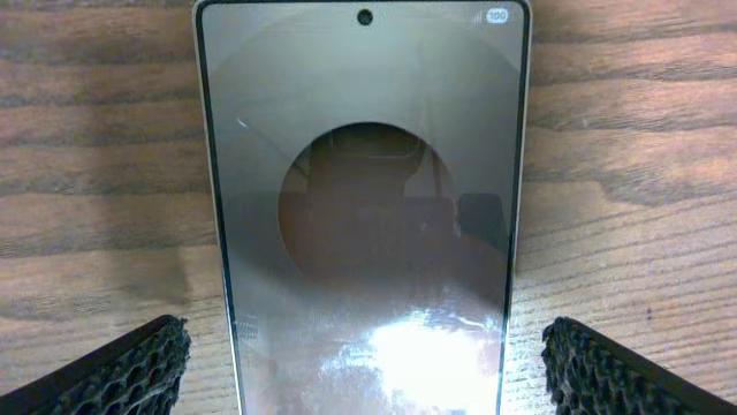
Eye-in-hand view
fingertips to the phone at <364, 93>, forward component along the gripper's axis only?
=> About 2.5 cm
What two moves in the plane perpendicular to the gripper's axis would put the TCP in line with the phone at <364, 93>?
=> 0.1 cm to the left, then 5.7 cm up
